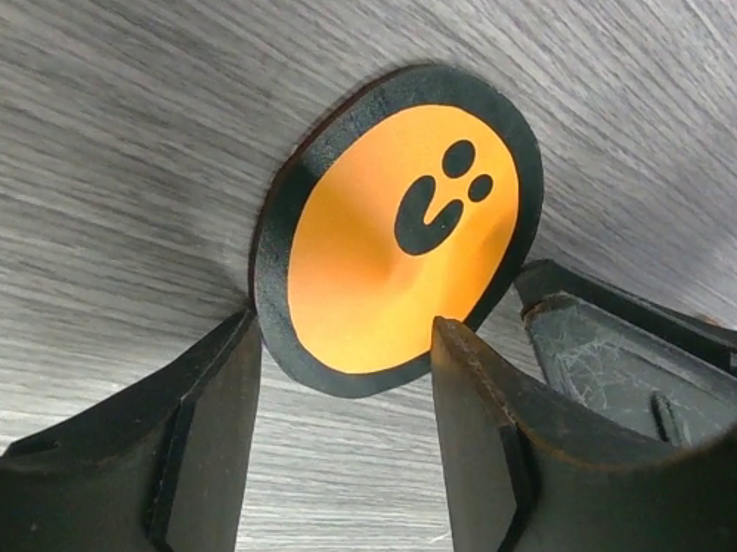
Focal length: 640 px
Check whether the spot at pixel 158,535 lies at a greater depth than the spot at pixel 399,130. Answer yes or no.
No.
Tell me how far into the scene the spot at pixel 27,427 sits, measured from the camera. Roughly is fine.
137 mm.
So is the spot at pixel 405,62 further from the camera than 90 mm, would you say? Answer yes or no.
Yes.
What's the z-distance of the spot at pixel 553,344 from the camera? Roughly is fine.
Around 156 mm.
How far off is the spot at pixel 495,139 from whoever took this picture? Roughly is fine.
That's 153 mm.
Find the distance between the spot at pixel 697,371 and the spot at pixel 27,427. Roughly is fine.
approx 153 mm
